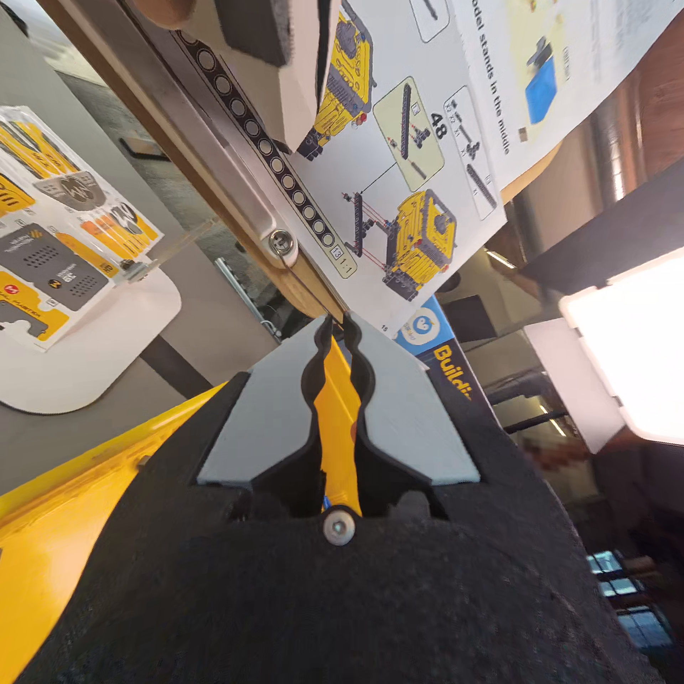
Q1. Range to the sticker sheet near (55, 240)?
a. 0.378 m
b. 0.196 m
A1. b

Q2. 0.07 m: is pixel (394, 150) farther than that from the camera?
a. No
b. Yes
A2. b

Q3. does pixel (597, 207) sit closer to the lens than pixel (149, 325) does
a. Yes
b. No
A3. b

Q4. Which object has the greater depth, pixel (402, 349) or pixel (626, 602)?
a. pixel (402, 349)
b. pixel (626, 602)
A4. b

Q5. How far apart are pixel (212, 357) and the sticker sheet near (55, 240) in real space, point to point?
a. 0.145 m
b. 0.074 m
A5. a

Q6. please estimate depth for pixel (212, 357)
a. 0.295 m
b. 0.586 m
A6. a

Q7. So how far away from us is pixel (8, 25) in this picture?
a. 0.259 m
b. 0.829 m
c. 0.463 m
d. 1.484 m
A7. a

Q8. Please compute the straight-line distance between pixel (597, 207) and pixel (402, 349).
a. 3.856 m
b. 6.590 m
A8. a

